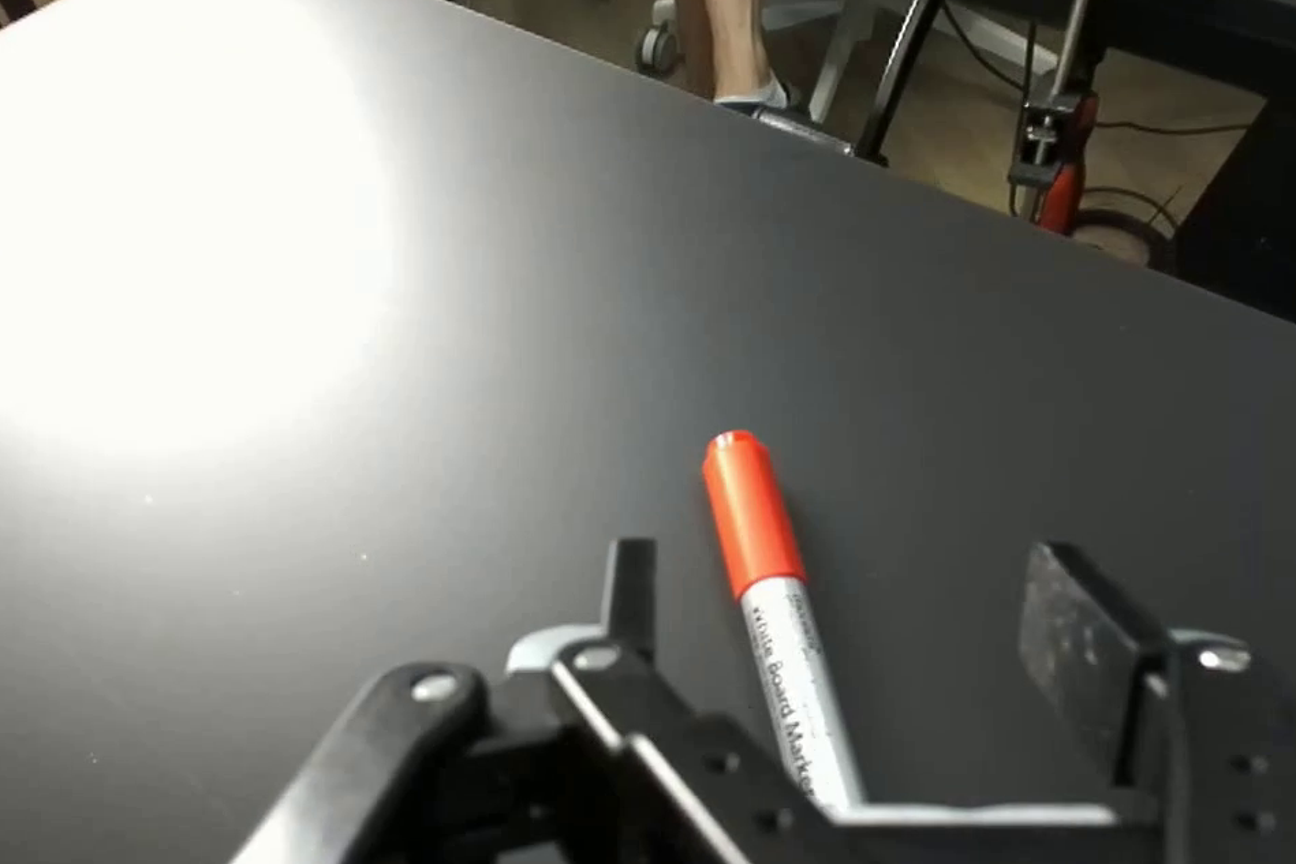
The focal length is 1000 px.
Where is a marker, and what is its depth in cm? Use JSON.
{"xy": [766, 572], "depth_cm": 25.4}
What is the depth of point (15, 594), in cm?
28.1
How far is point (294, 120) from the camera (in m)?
0.403
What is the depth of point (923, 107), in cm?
169.9
